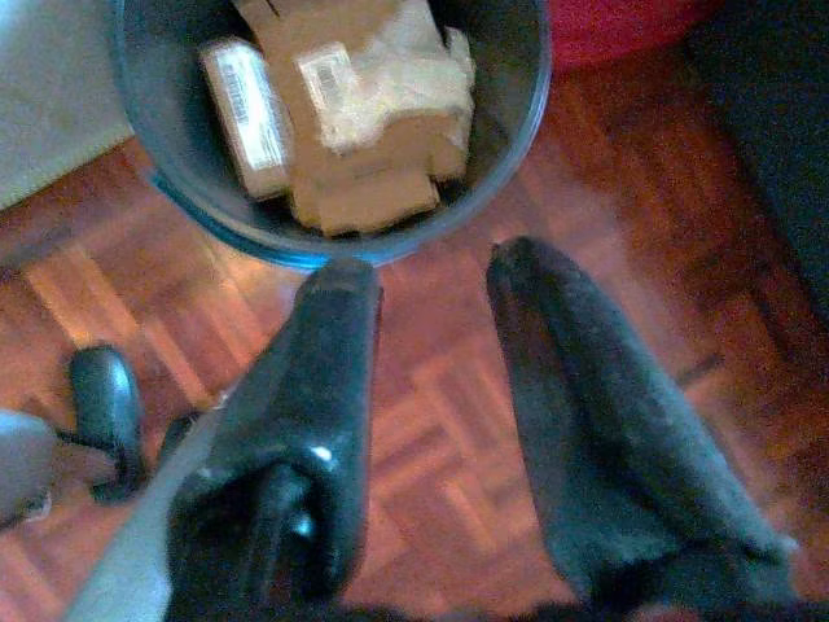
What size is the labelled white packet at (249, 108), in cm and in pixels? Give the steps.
Actual span ≈ 13.6 cm
Opposite edges: (227, 39), (278, 195)
Span in pixels = √((278 - 227)² + (195 - 39)²) = 164 px
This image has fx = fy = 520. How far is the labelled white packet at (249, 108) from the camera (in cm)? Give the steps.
Distance = focal length · actual span / span in pixels = 520 · 13.6 / 164 = 43.1 cm
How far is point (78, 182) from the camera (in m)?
0.59
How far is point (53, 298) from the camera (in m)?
0.60
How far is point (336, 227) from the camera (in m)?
0.40
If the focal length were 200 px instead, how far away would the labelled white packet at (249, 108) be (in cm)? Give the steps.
Distance = focal length · actual span / span in pixels = 200 · 13.6 / 164 = 16.6 cm
